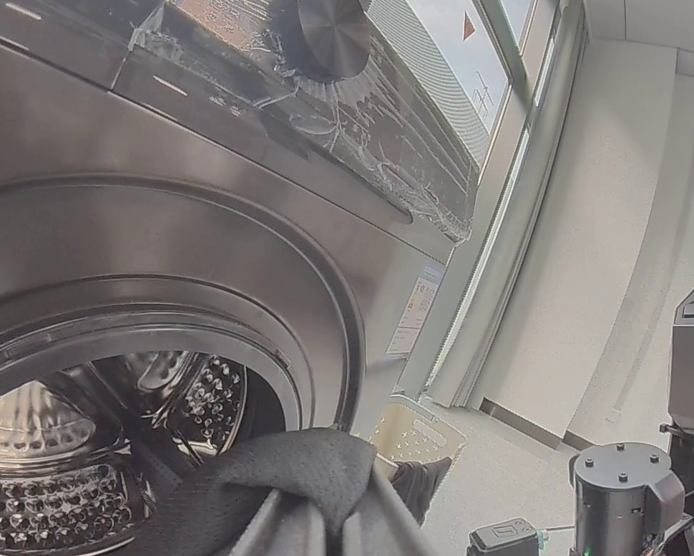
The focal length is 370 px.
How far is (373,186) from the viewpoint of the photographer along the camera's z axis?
0.26 meters

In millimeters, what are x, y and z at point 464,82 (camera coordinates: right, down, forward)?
(565, -912, 1584)

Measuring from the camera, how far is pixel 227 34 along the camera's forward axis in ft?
0.44

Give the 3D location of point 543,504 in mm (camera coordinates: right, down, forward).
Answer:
(873, 1002, 1411)

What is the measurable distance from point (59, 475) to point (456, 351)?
2.03 m

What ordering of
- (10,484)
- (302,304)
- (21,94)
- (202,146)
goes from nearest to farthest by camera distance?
(21,94)
(202,146)
(302,304)
(10,484)

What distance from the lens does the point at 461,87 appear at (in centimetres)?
157.3

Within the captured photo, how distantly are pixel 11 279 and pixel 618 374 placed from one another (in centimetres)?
287.2

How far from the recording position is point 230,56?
0.14 m

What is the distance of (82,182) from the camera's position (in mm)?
126

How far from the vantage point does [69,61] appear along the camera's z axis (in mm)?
101

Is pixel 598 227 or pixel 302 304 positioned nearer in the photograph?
pixel 302 304

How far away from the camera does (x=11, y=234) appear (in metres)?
0.11

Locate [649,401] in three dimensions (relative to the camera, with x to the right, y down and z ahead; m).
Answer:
(2.014, 0.840, 2.034)

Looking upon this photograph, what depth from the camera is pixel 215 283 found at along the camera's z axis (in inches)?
8.03

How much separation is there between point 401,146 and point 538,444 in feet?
8.32

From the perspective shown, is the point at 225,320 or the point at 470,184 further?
the point at 470,184

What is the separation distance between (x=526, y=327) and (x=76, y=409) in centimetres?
237.1

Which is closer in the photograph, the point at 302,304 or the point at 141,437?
the point at 302,304

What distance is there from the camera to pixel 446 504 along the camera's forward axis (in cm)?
120.0

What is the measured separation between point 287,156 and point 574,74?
2956 millimetres

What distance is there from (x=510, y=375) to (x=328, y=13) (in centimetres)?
248.5

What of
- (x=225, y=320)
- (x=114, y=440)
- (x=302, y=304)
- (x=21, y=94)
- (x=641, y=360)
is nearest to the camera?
(x=21, y=94)
